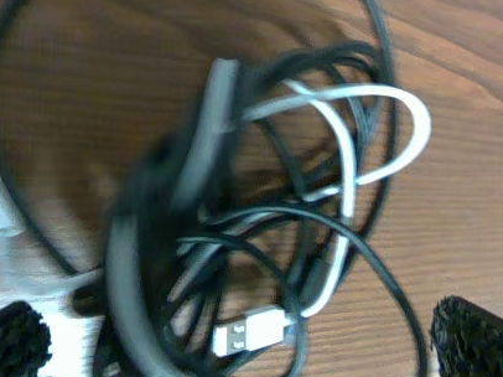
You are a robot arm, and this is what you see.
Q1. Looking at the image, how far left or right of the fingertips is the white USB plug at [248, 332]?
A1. 0.5 centimetres right

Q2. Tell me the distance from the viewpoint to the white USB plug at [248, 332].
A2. 16.1 centimetres

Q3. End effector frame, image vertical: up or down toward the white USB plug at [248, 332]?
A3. Down

